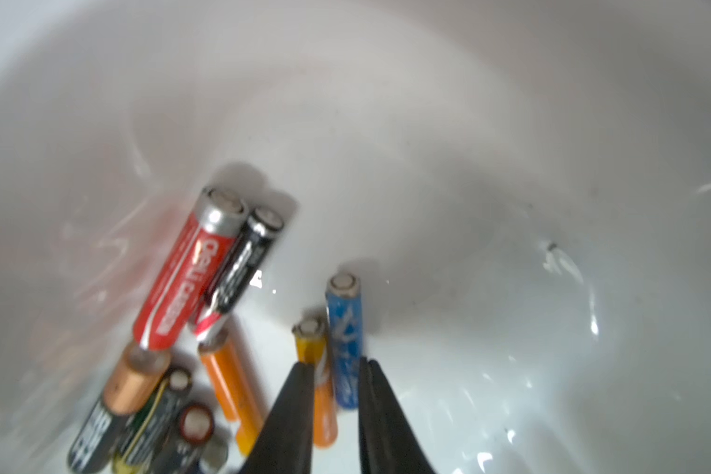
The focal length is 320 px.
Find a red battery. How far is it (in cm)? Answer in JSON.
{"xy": [217, 217], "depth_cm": 8.5}
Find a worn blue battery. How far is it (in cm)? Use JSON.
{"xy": [341, 294], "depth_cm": 9.5}
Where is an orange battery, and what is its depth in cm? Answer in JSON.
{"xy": [310, 331], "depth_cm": 10.1}
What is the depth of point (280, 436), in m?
0.065
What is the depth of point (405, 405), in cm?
11.6
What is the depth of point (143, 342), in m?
0.094
